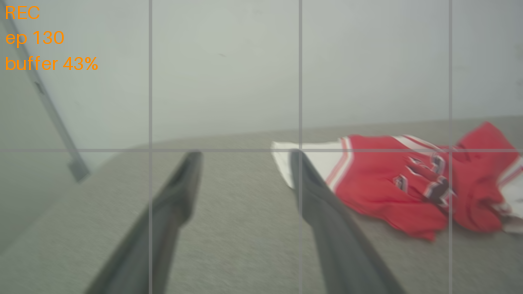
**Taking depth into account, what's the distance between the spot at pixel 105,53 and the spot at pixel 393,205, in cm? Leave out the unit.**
78.7

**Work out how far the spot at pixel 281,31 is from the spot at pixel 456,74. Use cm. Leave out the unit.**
50.9

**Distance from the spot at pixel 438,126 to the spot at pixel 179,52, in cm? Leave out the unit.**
65.0

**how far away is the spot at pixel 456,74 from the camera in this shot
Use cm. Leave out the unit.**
60.7

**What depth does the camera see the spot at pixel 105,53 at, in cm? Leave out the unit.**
61.2

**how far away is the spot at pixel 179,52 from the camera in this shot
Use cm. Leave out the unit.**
60.7

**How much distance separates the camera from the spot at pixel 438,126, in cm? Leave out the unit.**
44.1

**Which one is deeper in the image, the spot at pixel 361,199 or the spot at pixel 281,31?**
spot at pixel 281,31

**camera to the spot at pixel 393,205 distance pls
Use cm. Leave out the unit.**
22.8

